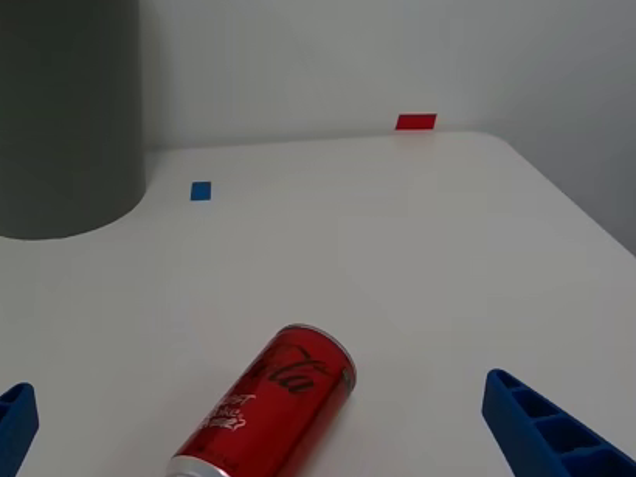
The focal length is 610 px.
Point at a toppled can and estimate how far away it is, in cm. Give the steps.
Position in the image: (266, 434)
Endpoints: (214, 407), (302, 459)
Apparent size = √((302 − 214)² + (459 − 407)²) = 102 px
Actual size ≈ 4.7 cm
Distance from the camera = focal length × actual size ÷ apparent size = 610 × 4.7 ÷ 102 = 28.1 cm
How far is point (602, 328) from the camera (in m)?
0.399
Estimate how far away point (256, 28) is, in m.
0.617
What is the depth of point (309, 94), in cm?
65.9
